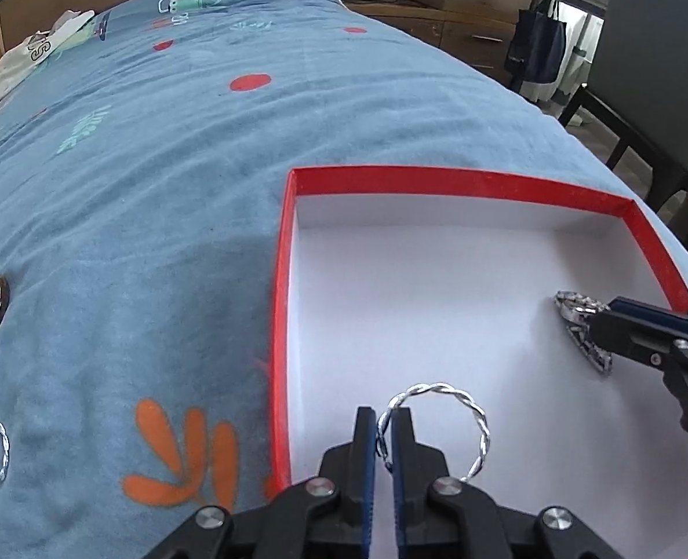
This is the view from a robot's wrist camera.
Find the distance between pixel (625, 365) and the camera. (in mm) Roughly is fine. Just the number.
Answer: 136
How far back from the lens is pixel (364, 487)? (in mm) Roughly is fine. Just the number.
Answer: 69
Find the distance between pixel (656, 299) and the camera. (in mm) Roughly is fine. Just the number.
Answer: 144
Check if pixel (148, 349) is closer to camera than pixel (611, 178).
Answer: yes
